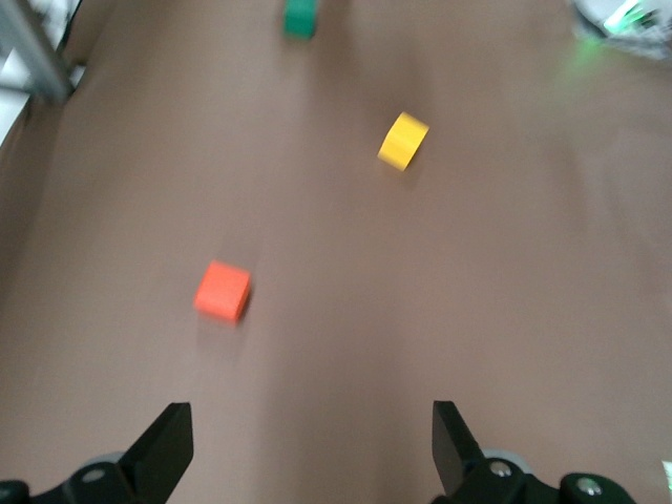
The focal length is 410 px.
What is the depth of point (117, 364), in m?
0.461
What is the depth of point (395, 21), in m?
0.784
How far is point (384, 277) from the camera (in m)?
0.570
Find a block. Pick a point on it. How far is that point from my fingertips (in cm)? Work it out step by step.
Where the fingertips would meet: at (313, 410), depth: about 16.4 cm
Block: at (406, 133), depth: about 61.9 cm
Ahead = object depth - fingertip depth = 61.9 - 16.4 = 45.5 cm
Right of the fingertips: about 11.3 cm
Down from the fingertips: about -24.9 cm
Total distance = sqrt(ahead^2 + right^2 + down^2) = sqrt(45.5^2 + 11.3^2 + (-24.9)^2) = 53.1 cm
